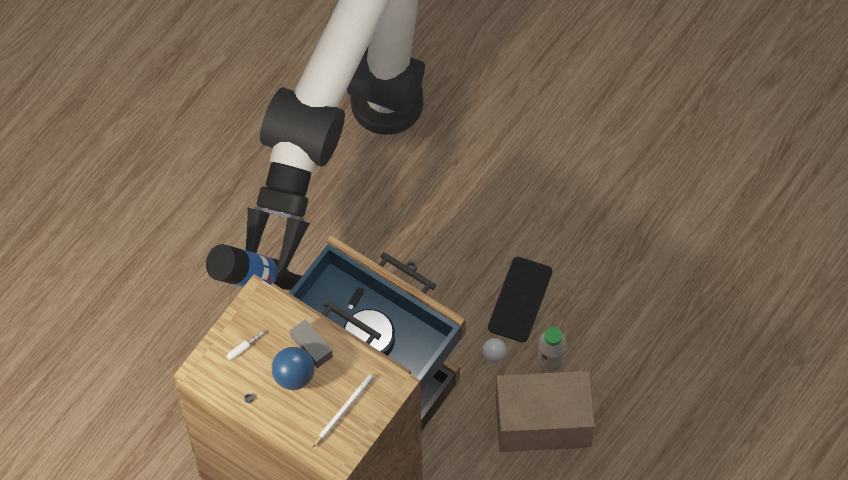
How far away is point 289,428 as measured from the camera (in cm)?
369.2

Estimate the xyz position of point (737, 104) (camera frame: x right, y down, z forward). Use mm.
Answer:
(580, -251, 4445)

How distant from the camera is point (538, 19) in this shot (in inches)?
178.23

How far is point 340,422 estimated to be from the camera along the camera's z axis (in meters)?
3.696

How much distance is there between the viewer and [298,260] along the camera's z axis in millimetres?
4312

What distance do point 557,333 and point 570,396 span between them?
0.375 feet

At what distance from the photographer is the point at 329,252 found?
13.001ft

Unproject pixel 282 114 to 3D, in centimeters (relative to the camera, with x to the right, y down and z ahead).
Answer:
(-23.5, -20.8, 398.5)

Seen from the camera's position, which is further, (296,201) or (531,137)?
(531,137)

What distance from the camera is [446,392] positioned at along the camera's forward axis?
159.89 inches

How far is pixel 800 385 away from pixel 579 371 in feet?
1.325

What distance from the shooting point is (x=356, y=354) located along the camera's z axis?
147.45 inches

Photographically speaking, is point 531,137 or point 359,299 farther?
point 531,137

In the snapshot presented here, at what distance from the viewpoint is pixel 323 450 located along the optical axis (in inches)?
144.73

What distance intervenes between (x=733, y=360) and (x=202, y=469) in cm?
94.8

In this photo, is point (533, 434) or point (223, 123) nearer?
point (533, 434)

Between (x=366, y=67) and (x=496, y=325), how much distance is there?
0.521 meters
